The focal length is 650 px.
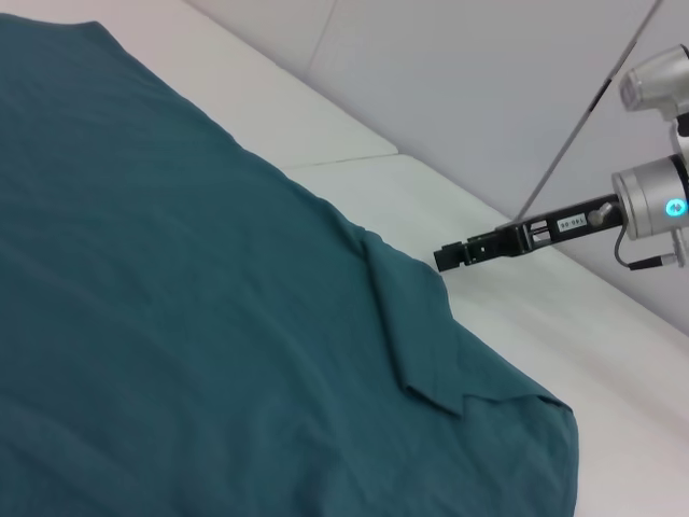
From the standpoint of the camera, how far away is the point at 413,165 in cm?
87.0

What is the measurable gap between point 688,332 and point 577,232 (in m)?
0.366

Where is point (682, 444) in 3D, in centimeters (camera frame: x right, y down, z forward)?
(28.1, 14.8, 54.0)

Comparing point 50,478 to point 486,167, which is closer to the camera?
point 50,478

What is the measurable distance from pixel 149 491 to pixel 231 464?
45 millimetres

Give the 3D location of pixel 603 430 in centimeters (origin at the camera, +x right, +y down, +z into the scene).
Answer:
(20.3, 12.8, 50.5)

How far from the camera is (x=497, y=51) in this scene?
32.23 inches

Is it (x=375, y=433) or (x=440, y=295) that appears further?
(x=440, y=295)

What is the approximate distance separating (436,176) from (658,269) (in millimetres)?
291

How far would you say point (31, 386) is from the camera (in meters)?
0.307

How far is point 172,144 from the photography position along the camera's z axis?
0.596m

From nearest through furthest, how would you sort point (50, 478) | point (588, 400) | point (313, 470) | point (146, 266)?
point (50, 478) → point (313, 470) → point (146, 266) → point (588, 400)

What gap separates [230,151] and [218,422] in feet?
1.166

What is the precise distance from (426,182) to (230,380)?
524mm

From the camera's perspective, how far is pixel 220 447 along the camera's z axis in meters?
0.326

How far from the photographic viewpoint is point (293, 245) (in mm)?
534

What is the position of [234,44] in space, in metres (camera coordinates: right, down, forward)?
(-0.152, -0.321, 0.971)

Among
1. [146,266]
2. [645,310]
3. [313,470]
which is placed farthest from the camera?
[645,310]

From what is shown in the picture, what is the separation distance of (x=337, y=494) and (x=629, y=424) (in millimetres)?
306

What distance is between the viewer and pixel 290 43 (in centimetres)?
97.5

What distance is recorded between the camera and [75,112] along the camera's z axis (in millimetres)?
566

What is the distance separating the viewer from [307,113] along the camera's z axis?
0.857 m

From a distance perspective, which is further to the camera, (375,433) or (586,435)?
(586,435)
